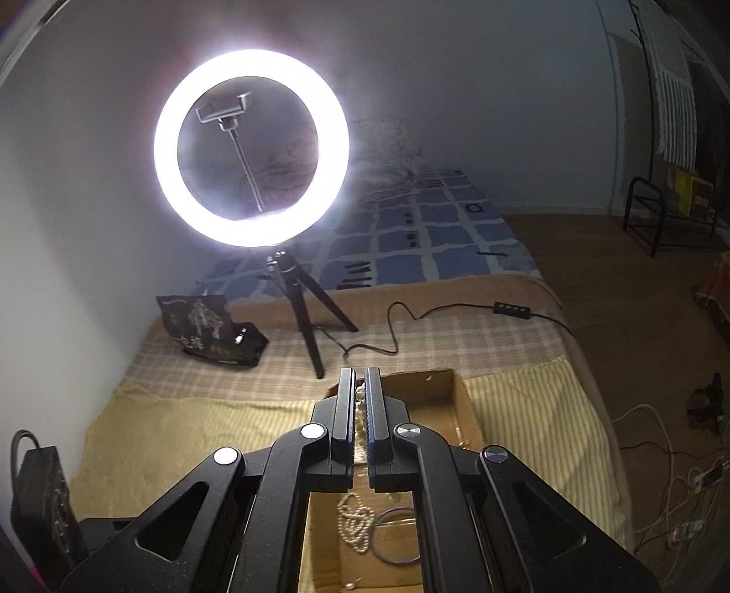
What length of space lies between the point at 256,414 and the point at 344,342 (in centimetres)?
19.4

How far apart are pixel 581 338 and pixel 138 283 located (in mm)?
1400

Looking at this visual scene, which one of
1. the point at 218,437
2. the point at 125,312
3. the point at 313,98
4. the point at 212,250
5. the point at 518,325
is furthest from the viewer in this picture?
the point at 212,250

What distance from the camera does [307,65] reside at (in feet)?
0.671

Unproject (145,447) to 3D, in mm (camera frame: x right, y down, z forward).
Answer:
(-391, 264, 348)

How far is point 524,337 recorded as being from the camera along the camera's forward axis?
0.394 meters

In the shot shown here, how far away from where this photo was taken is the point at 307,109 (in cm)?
24.0

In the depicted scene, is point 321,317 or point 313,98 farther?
point 321,317

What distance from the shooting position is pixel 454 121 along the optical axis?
47.28 inches

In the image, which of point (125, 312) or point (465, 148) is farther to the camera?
point (465, 148)

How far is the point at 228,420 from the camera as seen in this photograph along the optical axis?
0.387m

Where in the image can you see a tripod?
(283,263)

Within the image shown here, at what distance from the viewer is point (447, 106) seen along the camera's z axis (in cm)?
115.0

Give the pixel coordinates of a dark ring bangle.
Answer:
(394, 536)

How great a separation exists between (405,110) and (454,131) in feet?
0.939

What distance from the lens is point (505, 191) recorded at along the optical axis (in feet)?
4.612

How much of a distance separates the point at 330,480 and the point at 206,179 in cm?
36.0

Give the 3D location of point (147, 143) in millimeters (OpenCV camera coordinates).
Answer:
(-652, -488, 568)

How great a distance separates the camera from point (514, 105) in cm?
106.0
